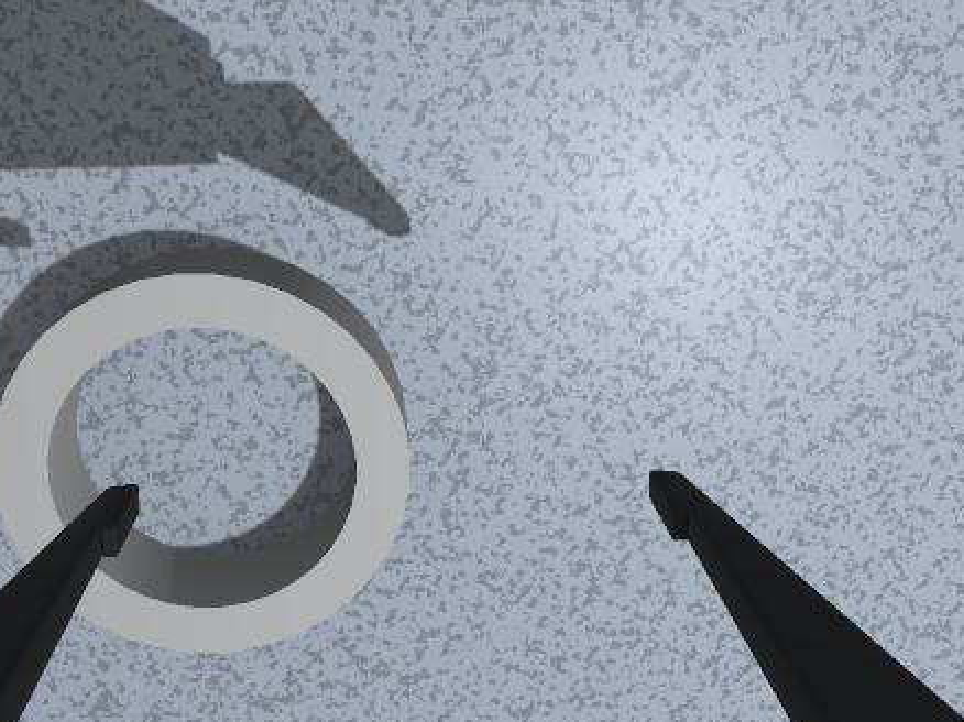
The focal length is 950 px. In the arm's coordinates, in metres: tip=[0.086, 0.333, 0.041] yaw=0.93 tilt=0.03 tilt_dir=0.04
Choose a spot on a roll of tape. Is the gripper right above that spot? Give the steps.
Roll of tape: pixel (166, 575)
Spot straight below the gripper: (385, 304)
Gap right in the image: about -0.060 m
Gap up in the image: about -0.070 m
Image right, in the arm's axes = (cos(yaw), sin(yaw)) = (cos(0.93), sin(0.93)) = (0.598, 0.802)
Image up, in the arm's axes = (-sin(yaw), cos(yaw)) = (-0.802, 0.598)
Move = gap right * image right + gap up * image up = -0.060 * (0.598, 0.802) + (-0.070) * (-0.802, 0.598) = (0.020, -0.090) m
Target = tip + move = (0.086, 0.333) + (0.020, -0.090) = (0.106, 0.243) m
Length of the move = sqrt(0.020^2 + (-0.090)^2) = 0.092 m
Lined up (within 0.02 m)? 0.092 >= 0.02, so no
